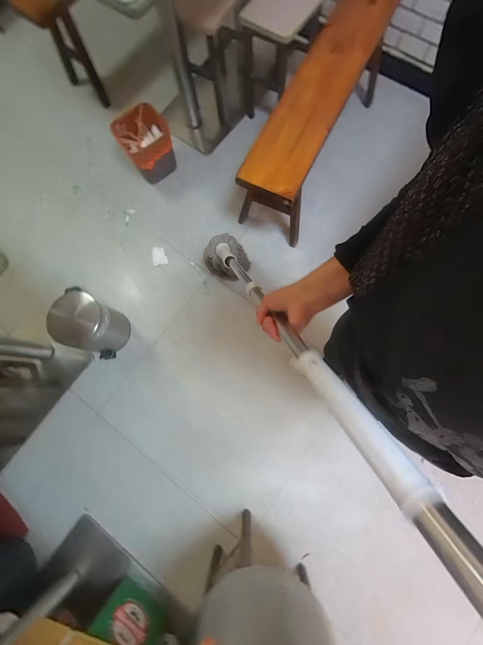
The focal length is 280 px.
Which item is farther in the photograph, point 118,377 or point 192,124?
point 192,124

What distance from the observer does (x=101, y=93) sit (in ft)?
5.987

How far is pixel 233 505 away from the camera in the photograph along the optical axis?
1.119m

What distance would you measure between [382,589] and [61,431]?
1.425 meters

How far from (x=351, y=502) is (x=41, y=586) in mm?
1196

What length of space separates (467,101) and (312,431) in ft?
3.963

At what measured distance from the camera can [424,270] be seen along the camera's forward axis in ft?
0.717

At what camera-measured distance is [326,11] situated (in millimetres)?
1409

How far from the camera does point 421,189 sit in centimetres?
19.4

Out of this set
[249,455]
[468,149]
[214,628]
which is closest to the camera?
[468,149]

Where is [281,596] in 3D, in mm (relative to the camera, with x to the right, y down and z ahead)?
(93, 635, 647)

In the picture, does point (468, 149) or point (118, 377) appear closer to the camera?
point (468, 149)

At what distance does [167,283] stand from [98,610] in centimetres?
134.5

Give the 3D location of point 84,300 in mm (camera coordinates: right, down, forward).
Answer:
(-610, -85, 1085)

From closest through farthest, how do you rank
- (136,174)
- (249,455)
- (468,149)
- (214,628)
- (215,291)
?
(468,149), (214,628), (249,455), (215,291), (136,174)

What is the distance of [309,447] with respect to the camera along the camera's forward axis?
46.61 inches

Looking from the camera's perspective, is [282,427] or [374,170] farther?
[374,170]

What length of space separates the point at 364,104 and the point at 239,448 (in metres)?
1.803

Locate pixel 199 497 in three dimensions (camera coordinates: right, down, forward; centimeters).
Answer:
(-16.9, 70.0, 111.9)

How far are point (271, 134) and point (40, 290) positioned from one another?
1197 millimetres

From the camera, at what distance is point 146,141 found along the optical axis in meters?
1.406

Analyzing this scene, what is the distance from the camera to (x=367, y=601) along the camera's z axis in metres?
1.009

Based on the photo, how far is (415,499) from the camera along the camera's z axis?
0.603 ft
